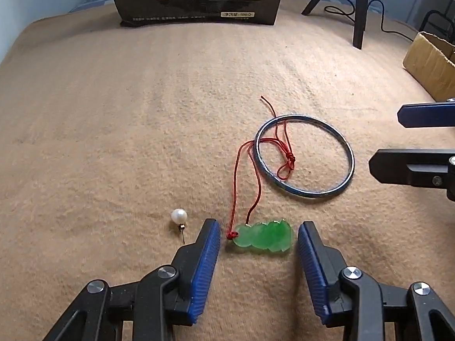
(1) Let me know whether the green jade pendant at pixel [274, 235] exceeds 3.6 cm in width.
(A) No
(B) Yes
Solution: A
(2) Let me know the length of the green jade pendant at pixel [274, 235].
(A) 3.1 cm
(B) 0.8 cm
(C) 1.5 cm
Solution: A
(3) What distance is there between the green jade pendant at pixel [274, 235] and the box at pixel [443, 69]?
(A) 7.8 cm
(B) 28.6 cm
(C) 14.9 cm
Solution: B
